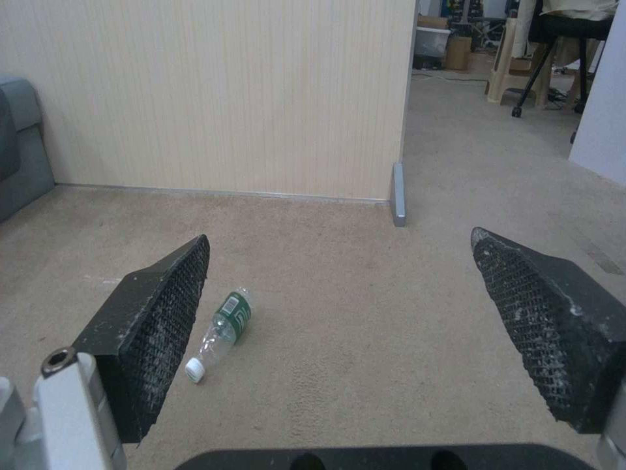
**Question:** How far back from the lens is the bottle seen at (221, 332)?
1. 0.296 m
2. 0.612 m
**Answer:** 2

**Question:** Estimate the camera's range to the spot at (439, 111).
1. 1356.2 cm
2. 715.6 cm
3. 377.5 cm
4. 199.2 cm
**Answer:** 4

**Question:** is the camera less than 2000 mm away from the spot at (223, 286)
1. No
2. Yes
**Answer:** 2

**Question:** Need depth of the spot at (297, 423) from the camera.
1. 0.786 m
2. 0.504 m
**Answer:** 2

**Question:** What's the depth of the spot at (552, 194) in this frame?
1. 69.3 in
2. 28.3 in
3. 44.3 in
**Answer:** 3

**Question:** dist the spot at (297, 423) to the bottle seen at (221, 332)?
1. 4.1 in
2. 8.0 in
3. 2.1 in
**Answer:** 2

